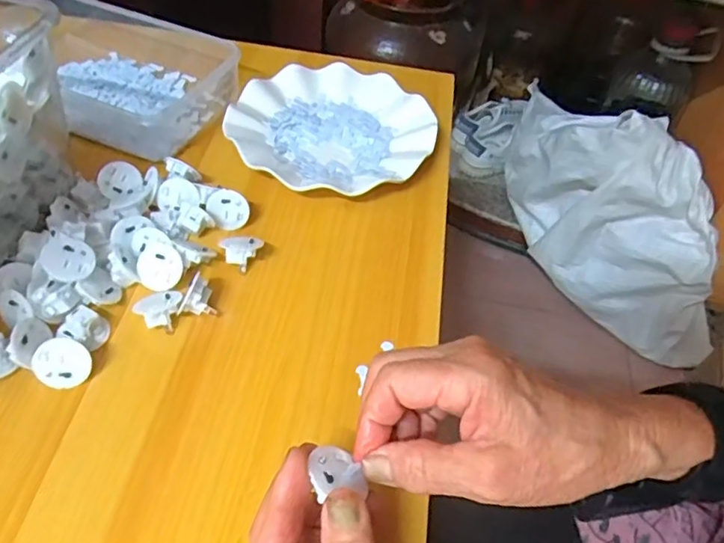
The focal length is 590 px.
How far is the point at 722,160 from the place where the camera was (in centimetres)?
113.1

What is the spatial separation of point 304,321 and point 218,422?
0.094 metres

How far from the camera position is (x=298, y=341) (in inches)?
16.15

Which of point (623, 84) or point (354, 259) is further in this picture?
point (623, 84)

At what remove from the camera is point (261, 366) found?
0.393 metres

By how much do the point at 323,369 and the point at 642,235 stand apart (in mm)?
784

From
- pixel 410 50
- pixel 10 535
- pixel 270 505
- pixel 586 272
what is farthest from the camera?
pixel 410 50

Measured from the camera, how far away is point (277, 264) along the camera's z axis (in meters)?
0.458

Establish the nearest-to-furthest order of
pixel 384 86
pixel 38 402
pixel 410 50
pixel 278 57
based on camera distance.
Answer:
pixel 38 402
pixel 384 86
pixel 278 57
pixel 410 50

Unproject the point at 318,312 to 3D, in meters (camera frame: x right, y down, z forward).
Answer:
(-0.031, 0.030, 0.431)

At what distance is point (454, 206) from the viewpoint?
3.928 feet

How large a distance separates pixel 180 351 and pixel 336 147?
9.78 inches

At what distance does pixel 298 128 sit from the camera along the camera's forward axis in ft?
1.816

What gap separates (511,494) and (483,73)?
52.29 inches

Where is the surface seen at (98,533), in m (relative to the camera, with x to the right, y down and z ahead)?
(-0.142, 0.141, 0.318)

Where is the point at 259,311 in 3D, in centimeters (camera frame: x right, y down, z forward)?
(-7.3, 2.9, 42.4)

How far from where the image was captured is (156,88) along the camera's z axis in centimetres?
58.3

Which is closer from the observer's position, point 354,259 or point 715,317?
point 354,259

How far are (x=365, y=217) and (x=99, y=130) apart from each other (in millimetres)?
255

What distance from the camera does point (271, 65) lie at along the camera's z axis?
2.134 feet

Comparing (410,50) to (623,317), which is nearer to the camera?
(623,317)

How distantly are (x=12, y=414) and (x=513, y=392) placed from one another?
0.970 feet

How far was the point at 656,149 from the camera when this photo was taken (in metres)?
0.944
